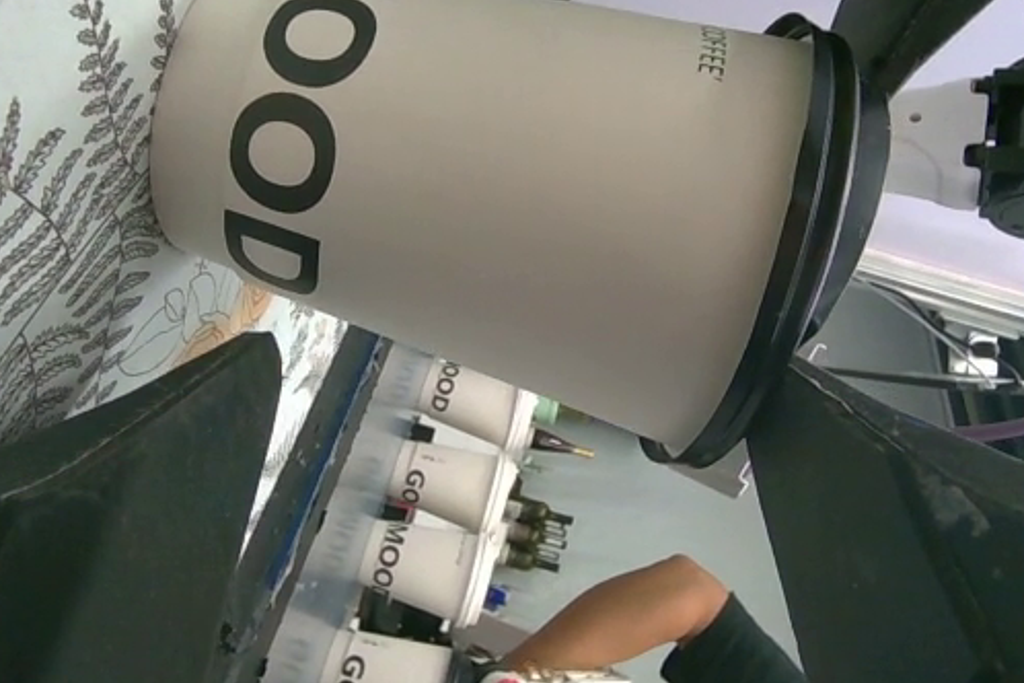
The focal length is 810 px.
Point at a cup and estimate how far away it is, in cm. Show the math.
Position in the image: (457, 484)
Opposite edges: (441, 516), (463, 450)
Size in pixels = √((463 − 441)² + (516 − 450)²) = 70 px
True size ≈ 7.1 cm
Distance from the camera = focal length × true size / size in pixels = 810 × 7.1 / 70 = 82.2 cm
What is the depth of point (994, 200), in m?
0.440
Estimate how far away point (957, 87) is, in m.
0.460
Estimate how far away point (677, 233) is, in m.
0.117
